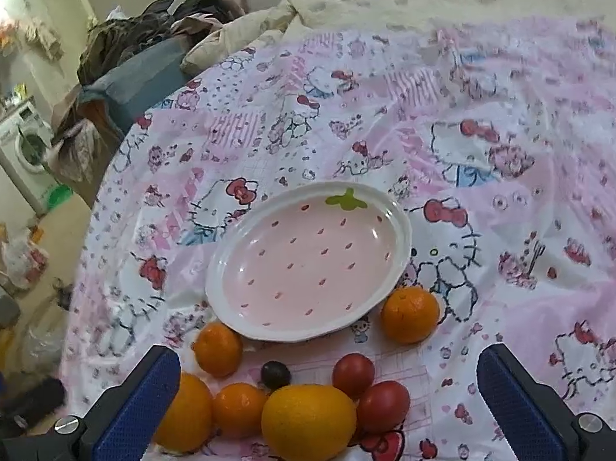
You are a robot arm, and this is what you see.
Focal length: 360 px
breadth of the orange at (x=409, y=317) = 0.04 metres
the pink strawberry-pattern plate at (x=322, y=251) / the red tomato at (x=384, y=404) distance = 0.18 metres
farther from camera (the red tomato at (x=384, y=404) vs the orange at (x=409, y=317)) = the orange
